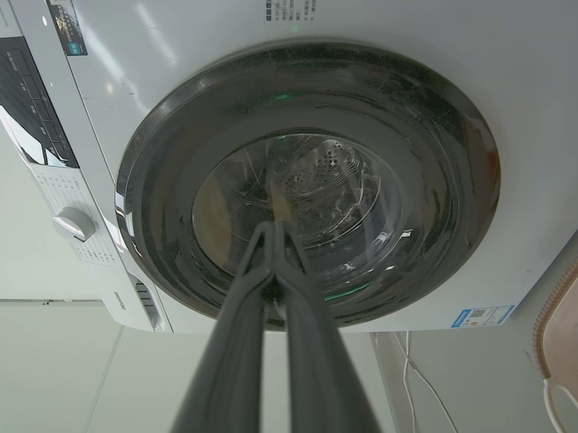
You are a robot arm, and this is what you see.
Does the surface at 551,213 lie beyond 24 centimeters of the camera? Answer: Yes
For this photo, is the surface at 33,153 or the surface at 481,350 closer to the camera? Answer: The surface at 33,153
With the surface at 76,19 as zero, what's the depth of the surface at 168,282? Answer: 16.9 centimeters
What distance is the surface at 200,287 from the camera at? Answer: 49.0 centimeters
